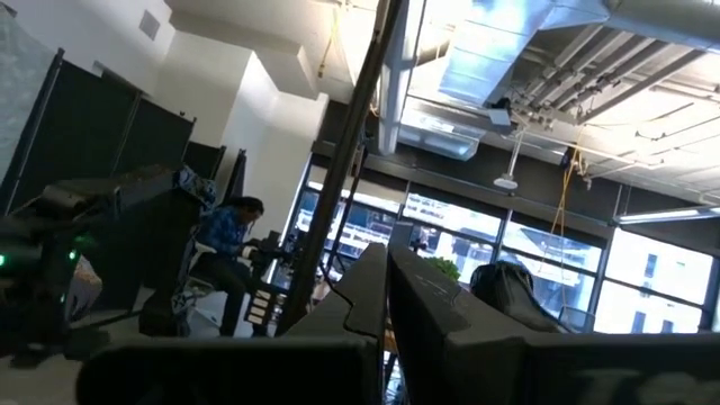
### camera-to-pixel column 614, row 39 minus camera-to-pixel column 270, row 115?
roughly -2.50 m

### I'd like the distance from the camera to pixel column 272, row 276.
roughly 1.90 m

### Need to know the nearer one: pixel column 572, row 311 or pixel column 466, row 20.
pixel column 466, row 20

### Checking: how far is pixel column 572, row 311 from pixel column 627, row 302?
roughly 0.61 m

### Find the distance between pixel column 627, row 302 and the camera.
roughly 4.17 m

